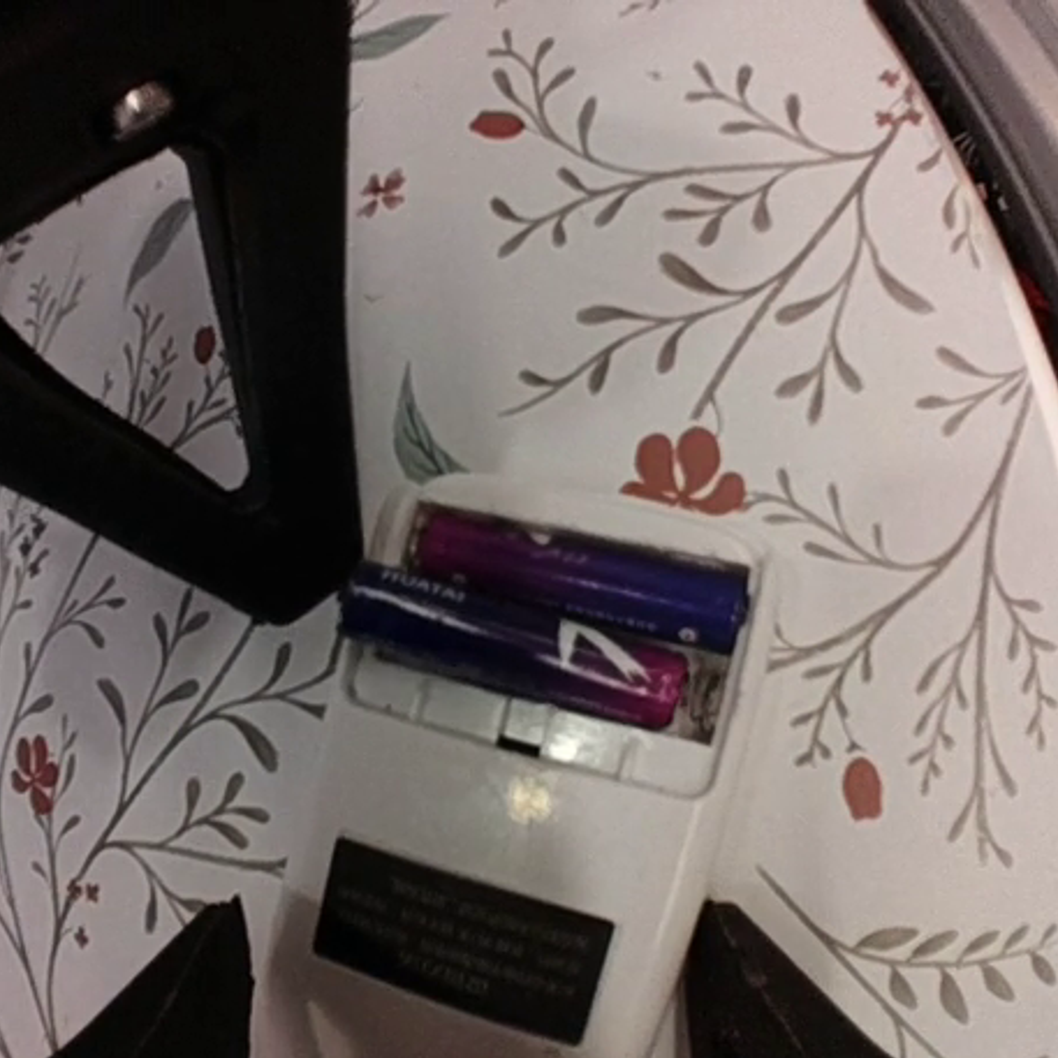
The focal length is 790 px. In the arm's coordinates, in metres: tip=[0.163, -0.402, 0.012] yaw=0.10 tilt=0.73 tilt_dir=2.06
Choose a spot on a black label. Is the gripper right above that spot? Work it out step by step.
Black label: pixel (487, 950)
Spot straight below the gripper: (470, 944)
Offset right in the picture ~ 0.004 m
Offset up in the picture ~ 0.002 m
Picture right, in the arm's axes = (cos(yaw), sin(yaw)) = (cos(0.10), sin(0.10)) = (0.995, 0.100)
Picture up, in the arm's axes = (-sin(yaw), cos(yaw)) = (-0.100, 0.995)
Move = offset right * picture right + offset up * picture up = 0.004 * (0.995, 0.100) + 0.002 * (-0.100, 0.995) = (0.004, 0.002) m
New position = tip + move = (0.163, -0.402) + (0.004, 0.002) = (0.167, -0.400) m
Distance to move = sqrt(0.004**2 + 0.002**2) = 0.004 m
Lined up (within 0.02 m)? 0.004 < 0.02, so yes
